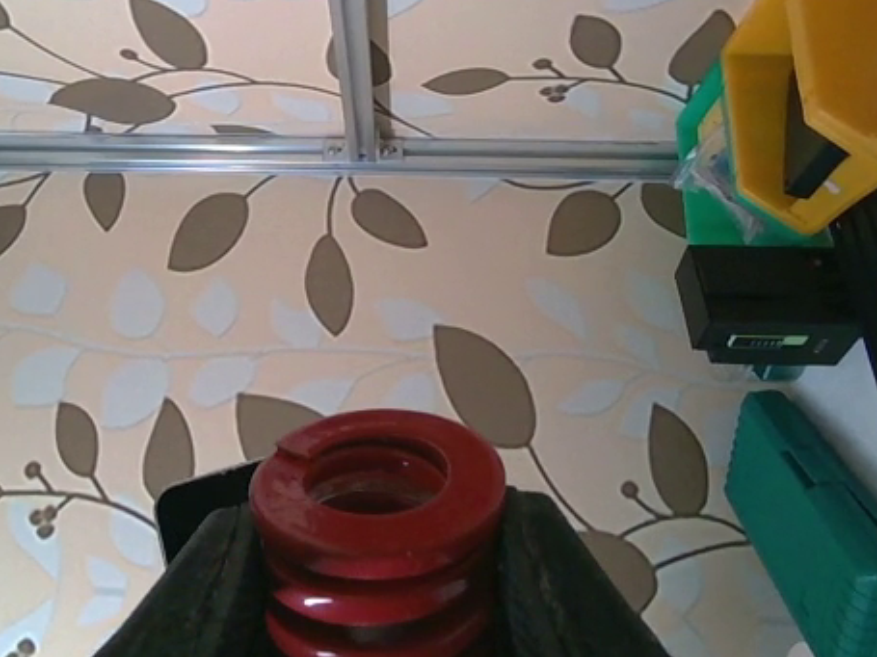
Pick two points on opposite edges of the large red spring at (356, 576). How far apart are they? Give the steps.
True span ≈ 2.5 cm
Edges: (270, 576), (492, 576)
Apparent span = 492 − 270 = 222 px
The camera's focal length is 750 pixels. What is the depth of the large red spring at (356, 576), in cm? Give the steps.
Distance from the camera = focal length × true span ÷ apparent span = 750 × 2.5 ÷ 222 = 8.4 cm
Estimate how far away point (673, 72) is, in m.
0.687
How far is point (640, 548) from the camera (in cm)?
71.5
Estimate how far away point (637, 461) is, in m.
0.738
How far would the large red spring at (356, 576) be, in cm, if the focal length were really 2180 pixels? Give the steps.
Distance from the camera = focal length × true span ÷ apparent span = 2180 × 2.5 ÷ 222 = 24.5 cm
